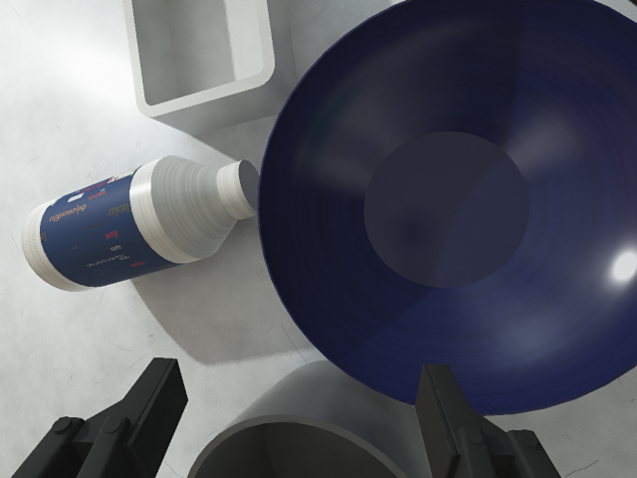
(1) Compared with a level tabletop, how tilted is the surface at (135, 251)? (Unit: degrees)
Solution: 40
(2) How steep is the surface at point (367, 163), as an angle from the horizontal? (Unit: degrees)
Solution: 31
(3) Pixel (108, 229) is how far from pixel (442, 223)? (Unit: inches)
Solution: 6.9
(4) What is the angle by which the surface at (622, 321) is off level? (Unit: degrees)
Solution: 56
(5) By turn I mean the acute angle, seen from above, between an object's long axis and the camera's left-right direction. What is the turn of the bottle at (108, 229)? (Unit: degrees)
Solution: 15
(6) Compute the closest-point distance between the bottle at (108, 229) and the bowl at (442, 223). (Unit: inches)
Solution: 0.4
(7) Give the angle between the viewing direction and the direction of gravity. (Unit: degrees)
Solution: 15
